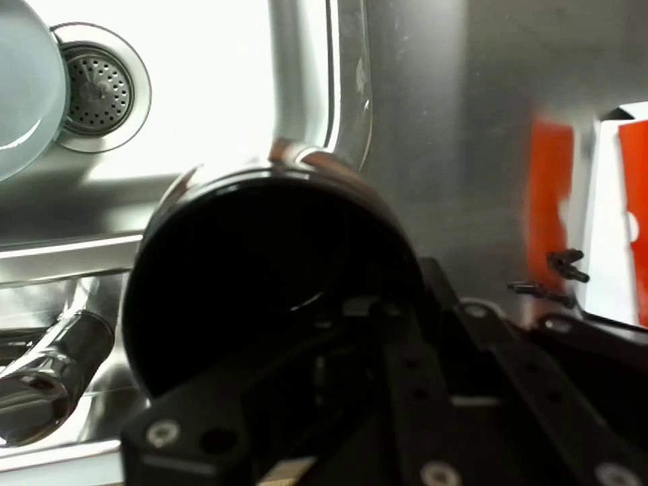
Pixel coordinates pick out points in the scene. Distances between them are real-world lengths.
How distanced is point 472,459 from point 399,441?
0.011 meters

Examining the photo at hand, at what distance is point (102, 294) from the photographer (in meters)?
0.362

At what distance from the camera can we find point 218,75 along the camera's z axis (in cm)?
48.0

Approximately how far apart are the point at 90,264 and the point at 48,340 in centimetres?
6.1

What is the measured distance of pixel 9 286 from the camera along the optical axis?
33.9 centimetres

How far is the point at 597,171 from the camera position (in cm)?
43.2

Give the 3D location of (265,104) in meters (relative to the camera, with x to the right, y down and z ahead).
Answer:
(-0.059, -0.139, 0.493)

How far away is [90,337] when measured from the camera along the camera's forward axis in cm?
33.6

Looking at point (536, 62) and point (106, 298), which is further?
point (536, 62)

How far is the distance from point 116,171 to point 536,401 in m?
0.466

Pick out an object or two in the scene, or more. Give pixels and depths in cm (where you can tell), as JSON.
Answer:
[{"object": "mug", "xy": [260, 250]}, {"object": "faucet", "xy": [48, 378], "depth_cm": 27.2}]

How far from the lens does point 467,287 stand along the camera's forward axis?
0.465m

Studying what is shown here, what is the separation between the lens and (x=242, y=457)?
8.6 centimetres

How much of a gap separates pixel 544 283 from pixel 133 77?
427 mm

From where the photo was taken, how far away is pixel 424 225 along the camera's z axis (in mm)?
453

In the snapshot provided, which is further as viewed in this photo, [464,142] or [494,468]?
[464,142]

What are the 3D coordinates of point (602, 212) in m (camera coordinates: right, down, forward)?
(0.235, -0.026, 0.429)

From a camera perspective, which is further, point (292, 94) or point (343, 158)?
point (292, 94)
